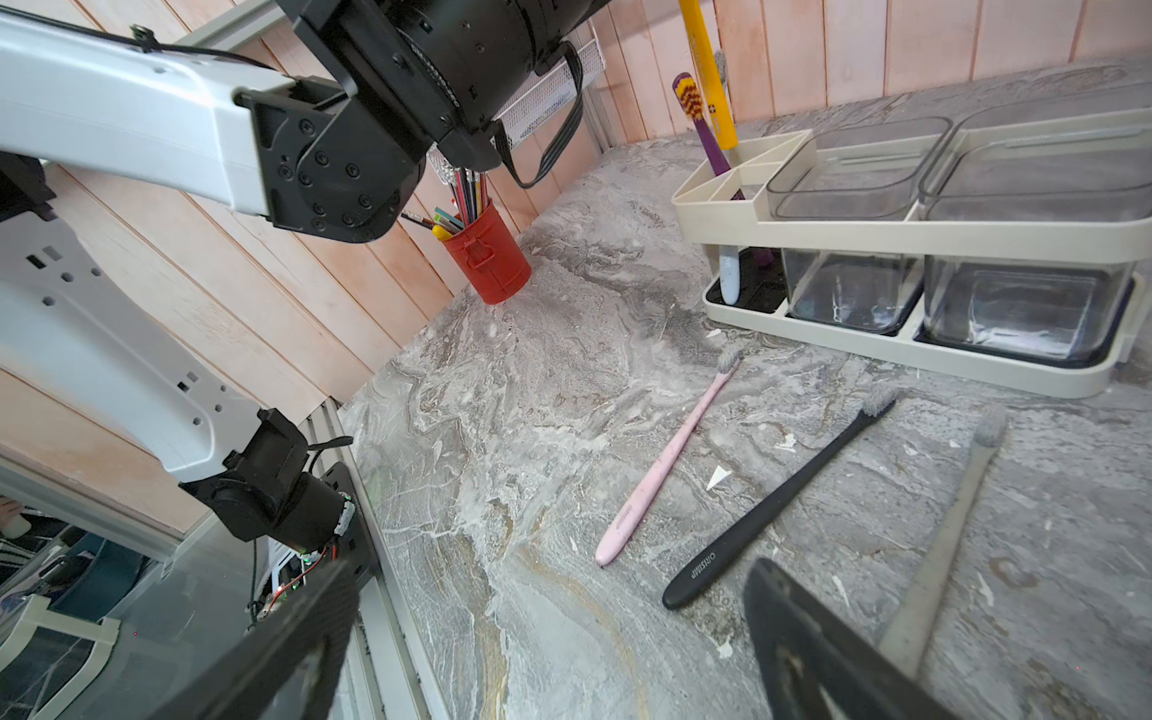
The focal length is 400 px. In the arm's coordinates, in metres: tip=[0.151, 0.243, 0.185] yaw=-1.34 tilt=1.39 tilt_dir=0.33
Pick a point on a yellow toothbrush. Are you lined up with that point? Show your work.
Yellow toothbrush: pixel (722, 106)
Going straight down, the gripper lands: below the image
Error right in the image ≈ 0.127 m
Error up in the image ≈ 0.288 m
Image right, in the arm's axes = (cos(yaw), sin(yaw)) = (cos(-1.34), sin(-1.34)) = (0.229, -0.973)
Image up, in the arm's axes = (-sin(yaw), cos(yaw)) = (0.973, 0.229)
Move = error right × image right + error up × image up = 0.127 × (0.229, -0.973) + 0.288 × (0.973, 0.229) = (0.309, -0.058) m
Target = tip + move = (0.151, 0.243) + (0.309, -0.058) = (0.460, 0.185) m
Distance to move = √(0.309² + (-0.058)²) = 0.314 m
Lined up (within 0.02 m)? 0.314 ≥ 0.02, so no
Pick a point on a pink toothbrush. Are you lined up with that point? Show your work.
Pink toothbrush: pixel (621, 528)
Going straight down, the gripper lands: below the image
Error right in the image ≈ -0.041 m
Error up in the image ≈ 0.107 m
Image right, in the arm's axes = (cos(yaw), sin(yaw)) = (cos(-1.34), sin(-1.34)) = (0.229, -0.973)
Image up, in the arm's axes = (-sin(yaw), cos(yaw)) = (0.973, 0.229)
Move = error right × image right + error up × image up = -0.041 × (0.229, -0.973) + 0.107 × (0.973, 0.229) = (0.095, 0.064) m
Target = tip + move = (0.151, 0.243) + (0.095, 0.064) = (0.246, 0.307) m
Distance to move = √(0.095² + 0.064²) = 0.115 m
Lined up (within 0.02 m)? 0.115 ≥ 0.02, so no
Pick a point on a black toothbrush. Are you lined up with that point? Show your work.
Black toothbrush: pixel (717, 556)
Going straight down, the gripper lands: below the image
Error right in the image ≈ 0.017 m
Error up in the image ≈ 0.076 m
Image right, in the arm's axes = (cos(yaw), sin(yaw)) = (cos(-1.34), sin(-1.34)) = (0.229, -0.973)
Image up, in the arm's axes = (-sin(yaw), cos(yaw)) = (0.973, 0.229)
Move = error right × image right + error up × image up = 0.017 × (0.229, -0.973) + 0.076 × (0.973, 0.229) = (0.078, 0.001) m
Target = tip + move = (0.151, 0.243) + (0.078, 0.001) = (0.229, 0.244) m
Distance to move = √(0.078² + 0.001²) = 0.078 m
Lined up (within 0.02 m)? 0.078 ≥ 0.02, so no
